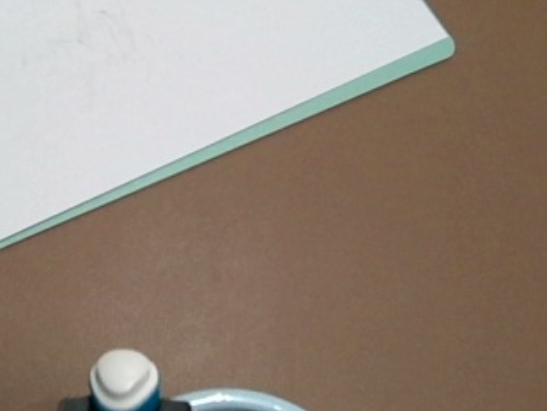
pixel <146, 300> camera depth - 29.4 centimeters
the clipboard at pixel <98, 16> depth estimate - 33.8 centimeters
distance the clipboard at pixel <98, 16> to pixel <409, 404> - 23.6 centimeters
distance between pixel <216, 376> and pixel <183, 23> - 17.8 centimeters
